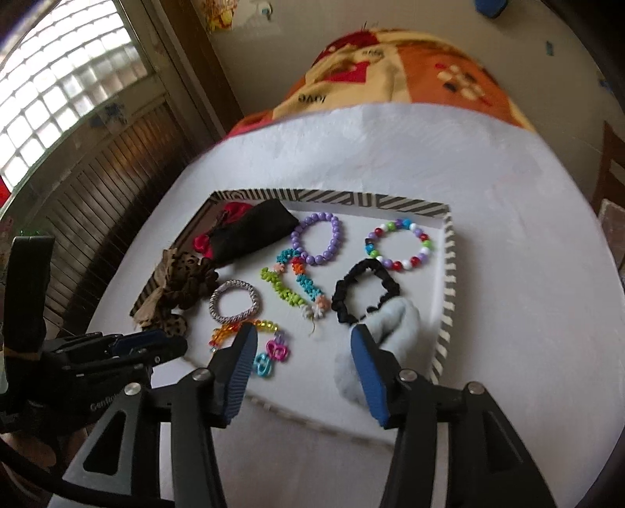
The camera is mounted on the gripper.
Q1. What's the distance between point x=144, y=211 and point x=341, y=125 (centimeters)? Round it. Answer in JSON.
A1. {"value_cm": 52}

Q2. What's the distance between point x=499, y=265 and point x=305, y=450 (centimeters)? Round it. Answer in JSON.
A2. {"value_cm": 26}

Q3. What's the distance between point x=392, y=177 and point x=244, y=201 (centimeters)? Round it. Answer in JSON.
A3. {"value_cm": 21}

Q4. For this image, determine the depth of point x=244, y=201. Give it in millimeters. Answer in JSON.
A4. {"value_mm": 342}

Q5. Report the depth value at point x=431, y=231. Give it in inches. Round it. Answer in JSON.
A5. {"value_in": 9}

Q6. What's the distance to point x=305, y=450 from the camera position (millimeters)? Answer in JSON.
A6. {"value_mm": 153}

